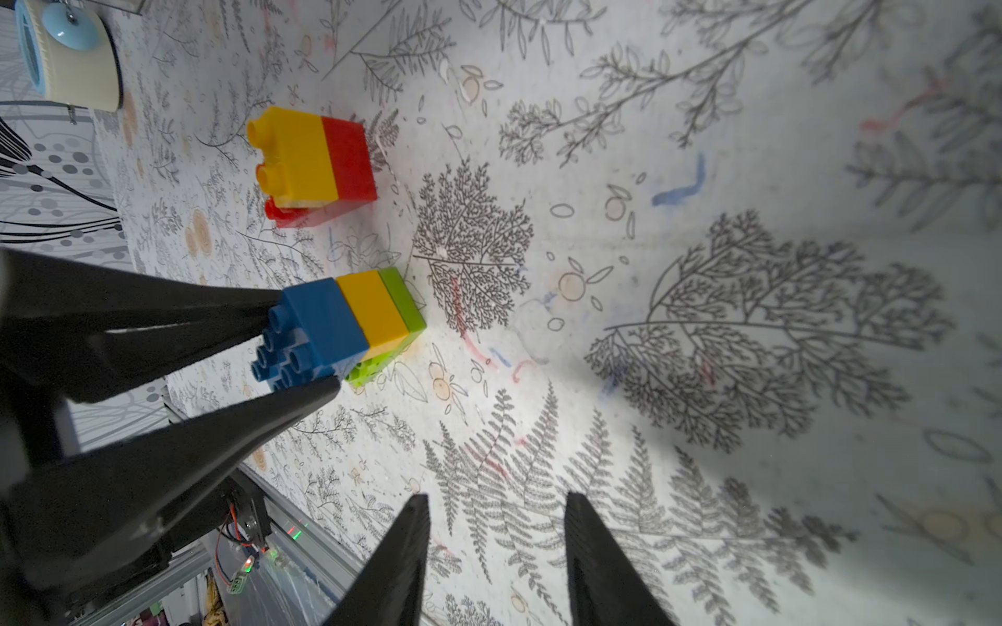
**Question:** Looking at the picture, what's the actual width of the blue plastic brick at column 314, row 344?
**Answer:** Looks like 0.042 meters.

